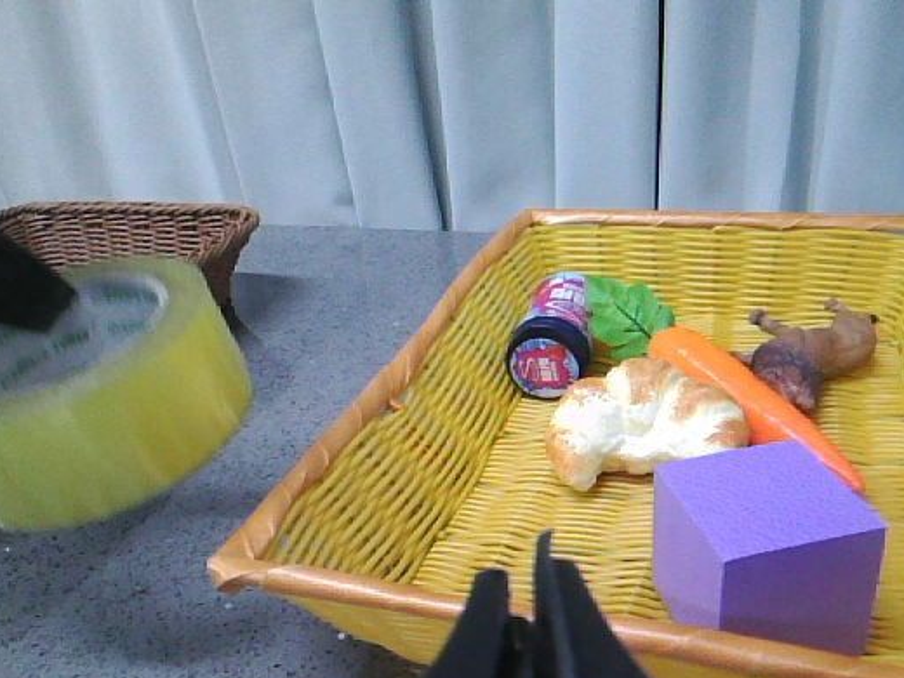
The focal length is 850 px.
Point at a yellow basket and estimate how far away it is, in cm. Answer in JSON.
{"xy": [426, 487], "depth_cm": 40.5}
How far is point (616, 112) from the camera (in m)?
0.70
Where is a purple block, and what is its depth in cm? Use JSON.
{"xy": [767, 546], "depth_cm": 28.4}
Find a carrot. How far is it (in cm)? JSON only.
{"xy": [774, 418], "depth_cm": 42.1}
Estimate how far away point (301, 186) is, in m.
0.81
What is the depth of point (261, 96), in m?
0.77
